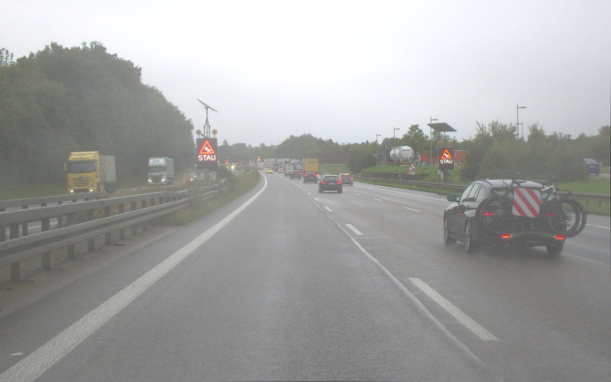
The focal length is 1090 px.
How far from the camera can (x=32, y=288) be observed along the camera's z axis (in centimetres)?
1460

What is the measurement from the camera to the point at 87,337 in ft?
33.7

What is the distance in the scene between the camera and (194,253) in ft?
68.9

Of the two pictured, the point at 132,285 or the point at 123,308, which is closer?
the point at 123,308

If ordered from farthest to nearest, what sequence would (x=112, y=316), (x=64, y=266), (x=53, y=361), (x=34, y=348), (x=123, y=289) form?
1. (x=64, y=266)
2. (x=123, y=289)
3. (x=112, y=316)
4. (x=34, y=348)
5. (x=53, y=361)

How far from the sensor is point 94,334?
10.4 m

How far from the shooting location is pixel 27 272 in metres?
15.2

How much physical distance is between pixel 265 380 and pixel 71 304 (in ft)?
17.3

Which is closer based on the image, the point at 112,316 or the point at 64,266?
the point at 112,316

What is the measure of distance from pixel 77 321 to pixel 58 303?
69.5 inches

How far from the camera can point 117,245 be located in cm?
2274

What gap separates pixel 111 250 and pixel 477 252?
7.47 metres

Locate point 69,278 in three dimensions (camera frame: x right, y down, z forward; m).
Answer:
(-3.45, 1.34, 16.09)

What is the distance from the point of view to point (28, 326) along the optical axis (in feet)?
36.1

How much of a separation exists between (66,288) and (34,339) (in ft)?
15.8

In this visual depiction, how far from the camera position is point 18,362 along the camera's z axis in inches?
347

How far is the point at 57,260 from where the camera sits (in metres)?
17.2

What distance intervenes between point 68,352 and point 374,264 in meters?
10.00

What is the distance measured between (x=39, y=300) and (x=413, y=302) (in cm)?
449

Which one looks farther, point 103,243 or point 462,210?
point 103,243

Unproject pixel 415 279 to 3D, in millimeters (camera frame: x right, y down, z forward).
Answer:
(1661, 1357, 16205)

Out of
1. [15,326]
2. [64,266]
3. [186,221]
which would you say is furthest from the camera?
[186,221]

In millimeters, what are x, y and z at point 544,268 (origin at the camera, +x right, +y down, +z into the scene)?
(3638, 1224, 16431)
